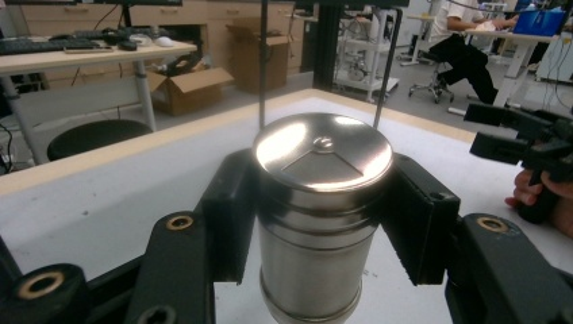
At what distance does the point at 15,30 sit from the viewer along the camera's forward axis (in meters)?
1.93

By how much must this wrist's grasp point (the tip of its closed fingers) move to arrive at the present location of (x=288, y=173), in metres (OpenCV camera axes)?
(-0.009, -0.005, -0.045)

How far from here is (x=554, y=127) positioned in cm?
29.8

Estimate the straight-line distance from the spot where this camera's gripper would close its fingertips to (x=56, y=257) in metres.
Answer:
0.26

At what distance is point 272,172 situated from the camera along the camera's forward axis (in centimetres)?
6.9

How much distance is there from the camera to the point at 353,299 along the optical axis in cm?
9.9

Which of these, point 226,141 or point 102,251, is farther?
point 226,141

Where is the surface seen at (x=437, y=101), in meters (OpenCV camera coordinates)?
(1.499, -0.610, 2.920)

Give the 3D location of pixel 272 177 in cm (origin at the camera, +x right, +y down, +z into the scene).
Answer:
(-0.3, 0.3, 6.8)

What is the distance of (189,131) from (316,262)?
0.50 meters

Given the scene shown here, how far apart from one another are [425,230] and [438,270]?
0.042 ft

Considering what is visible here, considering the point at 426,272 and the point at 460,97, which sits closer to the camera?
the point at 426,272

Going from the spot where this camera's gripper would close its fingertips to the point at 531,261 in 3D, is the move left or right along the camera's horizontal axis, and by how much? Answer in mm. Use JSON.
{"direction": "right", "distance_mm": 36}

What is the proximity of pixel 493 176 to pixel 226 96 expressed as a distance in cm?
252.6

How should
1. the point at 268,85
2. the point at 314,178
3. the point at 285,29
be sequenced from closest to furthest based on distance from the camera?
the point at 314,178 < the point at 268,85 < the point at 285,29

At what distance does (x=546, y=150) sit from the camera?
0.833 ft

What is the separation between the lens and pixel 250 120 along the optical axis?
1.761ft

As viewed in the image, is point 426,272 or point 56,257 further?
point 56,257

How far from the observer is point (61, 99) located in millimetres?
1416

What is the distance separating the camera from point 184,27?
8.105 feet

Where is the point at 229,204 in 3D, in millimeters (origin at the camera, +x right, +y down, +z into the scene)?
(-13, 10, 68)

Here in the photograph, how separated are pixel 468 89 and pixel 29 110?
153.14 inches

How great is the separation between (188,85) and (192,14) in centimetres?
74.7

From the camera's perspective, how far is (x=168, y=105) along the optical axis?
2237mm

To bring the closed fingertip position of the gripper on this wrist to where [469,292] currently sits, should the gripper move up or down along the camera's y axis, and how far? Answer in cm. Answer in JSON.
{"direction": "down", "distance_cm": 2.1}

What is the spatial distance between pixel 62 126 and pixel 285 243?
7.935ft

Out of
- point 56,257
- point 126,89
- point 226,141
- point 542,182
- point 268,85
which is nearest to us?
point 56,257
